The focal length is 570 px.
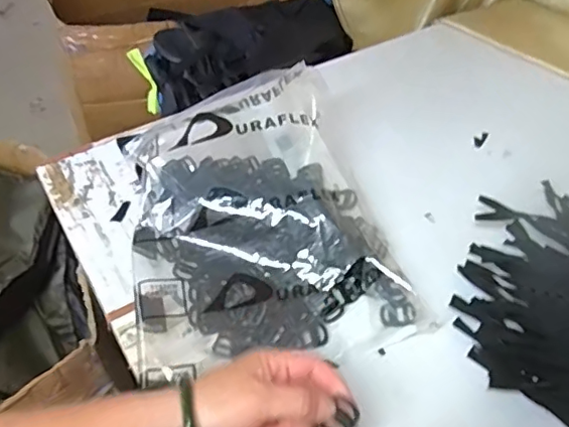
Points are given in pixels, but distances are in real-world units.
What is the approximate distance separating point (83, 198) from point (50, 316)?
412mm

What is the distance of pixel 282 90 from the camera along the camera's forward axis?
65.9 cm

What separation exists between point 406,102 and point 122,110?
2.565ft

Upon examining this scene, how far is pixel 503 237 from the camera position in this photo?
648 mm

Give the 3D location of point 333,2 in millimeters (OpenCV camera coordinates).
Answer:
(111, -472, 1276)

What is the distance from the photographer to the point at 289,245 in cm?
57.8

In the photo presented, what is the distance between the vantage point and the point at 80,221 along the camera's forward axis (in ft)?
2.22

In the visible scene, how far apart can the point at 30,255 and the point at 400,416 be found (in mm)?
703

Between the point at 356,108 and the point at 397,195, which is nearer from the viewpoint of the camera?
the point at 397,195

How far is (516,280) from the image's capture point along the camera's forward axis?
565 millimetres

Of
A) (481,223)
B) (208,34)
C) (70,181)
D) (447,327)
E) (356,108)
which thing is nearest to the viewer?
(447,327)

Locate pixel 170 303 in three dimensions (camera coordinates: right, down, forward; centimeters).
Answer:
(-11.6, 9.2, 59.3)

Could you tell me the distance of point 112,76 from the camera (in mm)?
1307

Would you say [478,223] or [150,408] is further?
[478,223]

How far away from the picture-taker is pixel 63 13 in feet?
4.58

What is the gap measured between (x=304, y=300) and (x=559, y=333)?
9.53 inches

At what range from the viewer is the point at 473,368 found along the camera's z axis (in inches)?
21.26

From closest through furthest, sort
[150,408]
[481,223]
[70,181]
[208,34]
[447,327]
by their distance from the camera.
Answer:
[150,408]
[447,327]
[481,223]
[70,181]
[208,34]

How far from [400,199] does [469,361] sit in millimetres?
219

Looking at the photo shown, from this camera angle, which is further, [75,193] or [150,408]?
[75,193]

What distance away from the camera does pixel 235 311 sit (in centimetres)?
56.4

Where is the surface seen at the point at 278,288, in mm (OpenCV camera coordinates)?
(-6, 76, 578)

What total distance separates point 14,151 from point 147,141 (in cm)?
54.8
